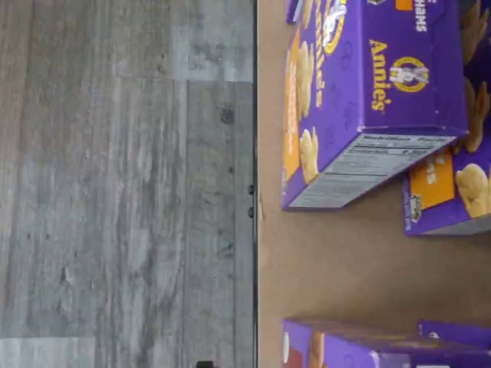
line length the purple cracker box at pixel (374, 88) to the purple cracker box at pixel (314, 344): 142 millimeters
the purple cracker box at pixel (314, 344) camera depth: 254 millimeters
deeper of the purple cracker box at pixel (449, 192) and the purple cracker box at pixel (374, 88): the purple cracker box at pixel (449, 192)
